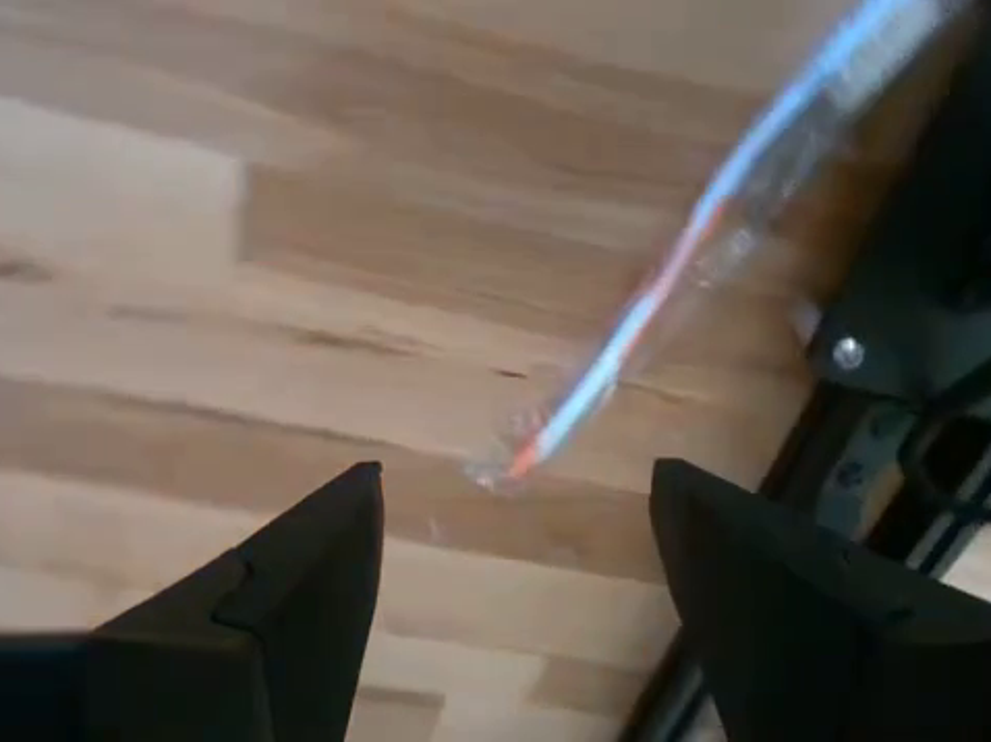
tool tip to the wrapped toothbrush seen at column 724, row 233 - 13.9 cm
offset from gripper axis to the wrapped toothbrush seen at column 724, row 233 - right by 7.1 cm, up by 2.1 cm
